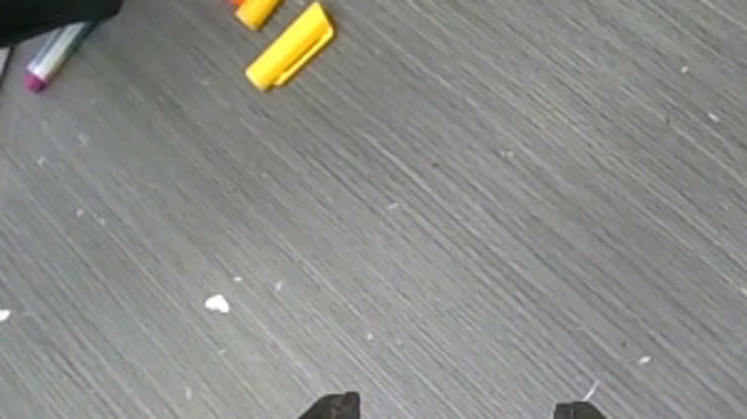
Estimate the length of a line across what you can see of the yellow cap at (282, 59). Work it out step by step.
Actual size ~ 3.9 cm
Opposite edges: (257, 86), (325, 17)
Size in the image = sqrt((325 - 257)**2 + (86 - 17)**2) = 97 px
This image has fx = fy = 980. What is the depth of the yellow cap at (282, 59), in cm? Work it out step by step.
Distance from the camera = focal length * actual size / size in the image = 980 * 3.9 / 97 = 39.4 cm
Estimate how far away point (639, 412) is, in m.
0.336
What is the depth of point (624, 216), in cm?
35.1
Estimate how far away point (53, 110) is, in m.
0.435
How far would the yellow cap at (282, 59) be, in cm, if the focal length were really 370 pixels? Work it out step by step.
Distance from the camera = focal length * actual size / size in the image = 370 * 3.9 / 97 = 14.9 cm
